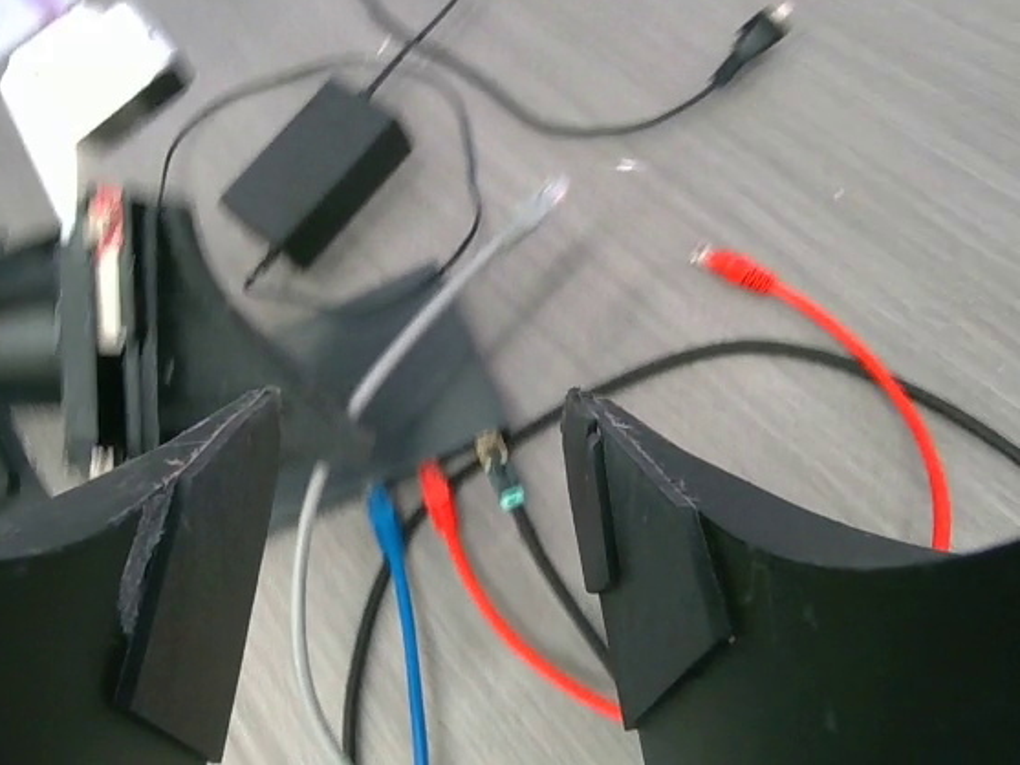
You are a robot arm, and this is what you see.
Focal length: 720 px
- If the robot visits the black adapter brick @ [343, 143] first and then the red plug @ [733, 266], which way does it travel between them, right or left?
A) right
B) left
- A
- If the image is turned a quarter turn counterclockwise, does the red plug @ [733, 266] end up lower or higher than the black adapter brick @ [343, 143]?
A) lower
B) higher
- B
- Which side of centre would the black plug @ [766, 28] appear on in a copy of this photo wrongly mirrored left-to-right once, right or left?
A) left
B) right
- A
